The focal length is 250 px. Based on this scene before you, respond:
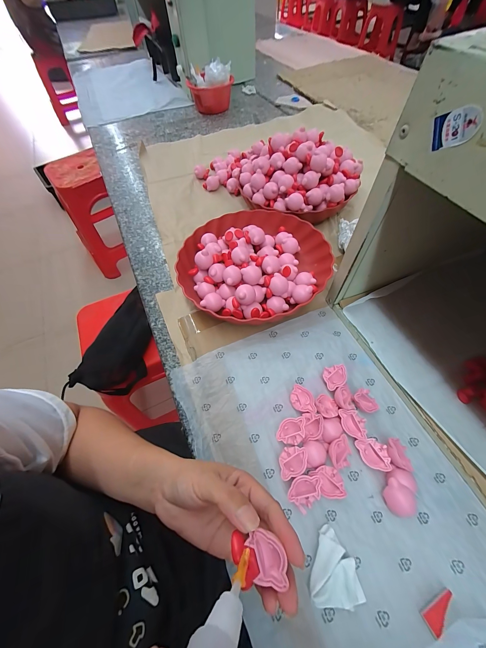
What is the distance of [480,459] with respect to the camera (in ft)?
0.847

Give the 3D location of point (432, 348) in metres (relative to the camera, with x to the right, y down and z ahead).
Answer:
(0.252, 0.032, 0.326)

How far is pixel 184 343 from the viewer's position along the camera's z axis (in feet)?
1.207

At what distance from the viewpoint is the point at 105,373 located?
0.562 meters

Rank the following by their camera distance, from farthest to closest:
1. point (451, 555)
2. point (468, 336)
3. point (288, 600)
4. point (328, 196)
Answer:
point (328, 196) → point (468, 336) → point (451, 555) → point (288, 600)

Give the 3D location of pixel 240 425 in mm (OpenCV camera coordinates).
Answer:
(-3, 123, 298)

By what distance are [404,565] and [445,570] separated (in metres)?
0.034

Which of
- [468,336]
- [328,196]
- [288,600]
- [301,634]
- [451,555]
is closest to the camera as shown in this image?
[288,600]

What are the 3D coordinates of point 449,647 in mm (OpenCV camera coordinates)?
(156, 245, 186)

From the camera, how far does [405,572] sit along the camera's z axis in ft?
0.744

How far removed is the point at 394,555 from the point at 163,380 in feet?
3.279

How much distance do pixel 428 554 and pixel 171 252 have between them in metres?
0.524

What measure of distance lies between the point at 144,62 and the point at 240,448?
5.939 feet

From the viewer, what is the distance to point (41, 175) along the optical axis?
195.5 centimetres

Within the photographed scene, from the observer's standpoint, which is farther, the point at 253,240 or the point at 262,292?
the point at 253,240

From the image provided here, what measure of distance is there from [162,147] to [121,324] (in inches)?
21.81

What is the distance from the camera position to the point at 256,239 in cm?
42.3

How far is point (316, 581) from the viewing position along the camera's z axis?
0.713ft

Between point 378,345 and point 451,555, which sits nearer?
point 451,555

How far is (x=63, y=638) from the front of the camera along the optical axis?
0.541 ft

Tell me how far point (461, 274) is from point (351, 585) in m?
0.428

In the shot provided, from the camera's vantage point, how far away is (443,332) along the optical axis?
0.335 m

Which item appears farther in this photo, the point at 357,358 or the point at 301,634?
the point at 357,358
